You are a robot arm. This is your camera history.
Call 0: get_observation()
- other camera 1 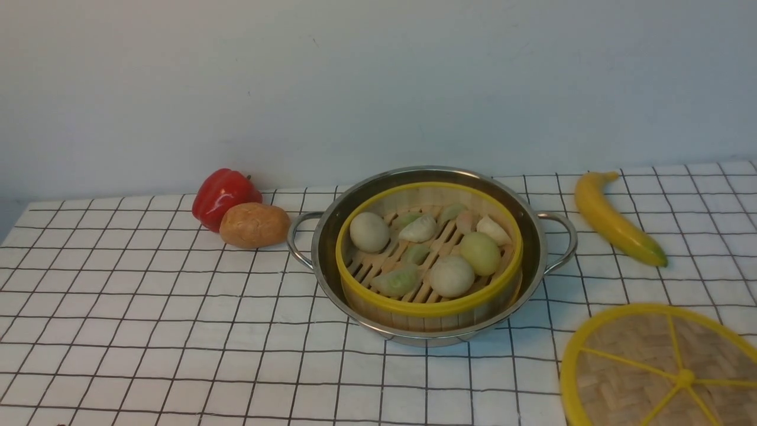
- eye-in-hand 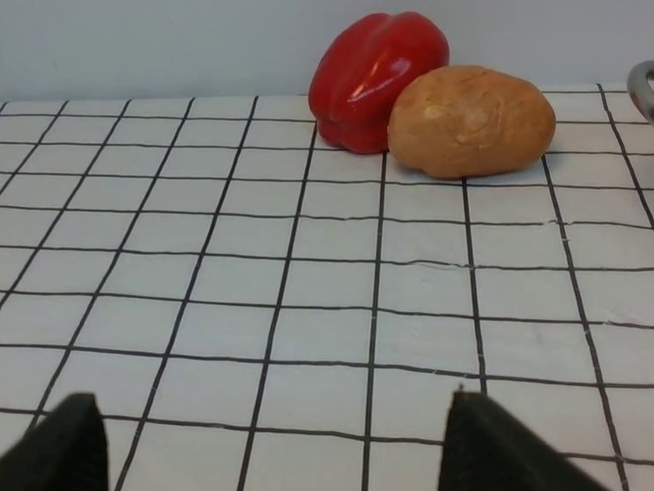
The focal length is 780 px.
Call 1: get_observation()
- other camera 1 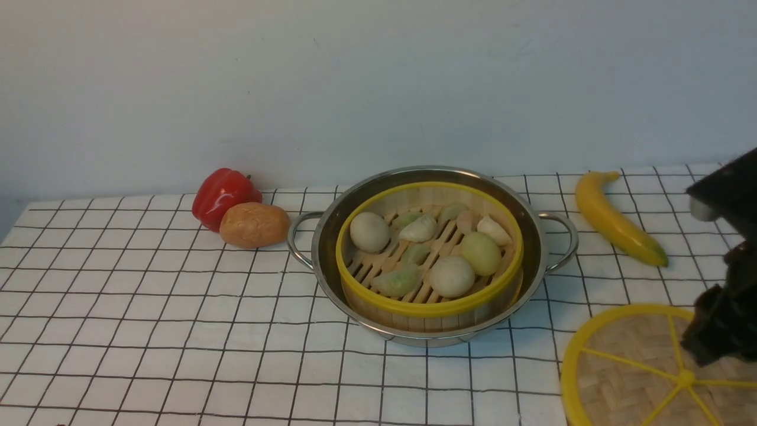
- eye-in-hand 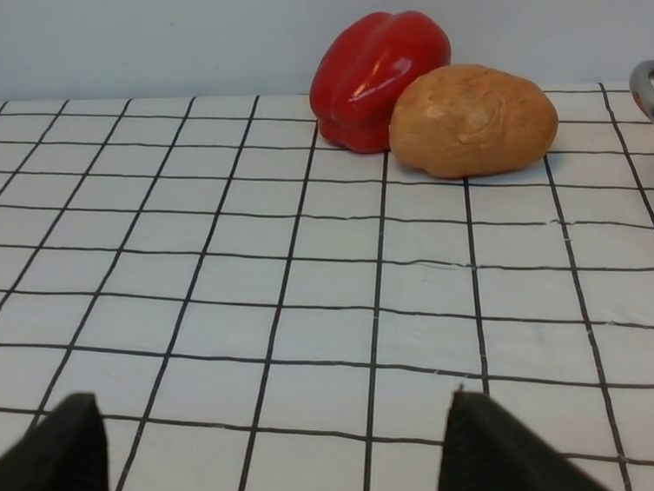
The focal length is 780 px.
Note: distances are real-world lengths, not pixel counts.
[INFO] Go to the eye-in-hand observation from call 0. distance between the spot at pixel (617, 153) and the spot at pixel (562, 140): 3.3 cm
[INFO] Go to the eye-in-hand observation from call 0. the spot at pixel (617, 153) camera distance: 48.5 cm
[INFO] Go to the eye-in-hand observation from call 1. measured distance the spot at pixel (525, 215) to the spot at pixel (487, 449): 35.1 cm
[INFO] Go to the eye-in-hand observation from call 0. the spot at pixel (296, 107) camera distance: 55.1 cm
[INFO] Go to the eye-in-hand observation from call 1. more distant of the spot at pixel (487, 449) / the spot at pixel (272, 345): the spot at pixel (272, 345)
